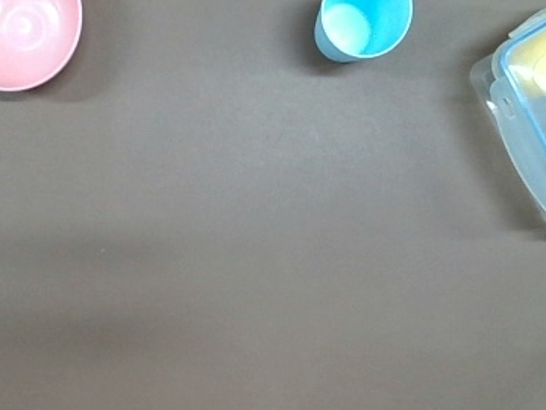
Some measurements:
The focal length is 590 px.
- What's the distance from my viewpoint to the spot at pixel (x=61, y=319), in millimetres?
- about 581 millimetres
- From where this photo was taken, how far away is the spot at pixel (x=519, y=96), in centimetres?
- about 54 centimetres
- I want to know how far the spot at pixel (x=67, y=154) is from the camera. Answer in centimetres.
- about 57 centimetres
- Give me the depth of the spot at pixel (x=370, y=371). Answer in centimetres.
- about 63 centimetres
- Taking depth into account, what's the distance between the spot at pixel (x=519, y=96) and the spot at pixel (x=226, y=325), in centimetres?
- about 34 centimetres
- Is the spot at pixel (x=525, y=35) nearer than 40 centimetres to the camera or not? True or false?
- false
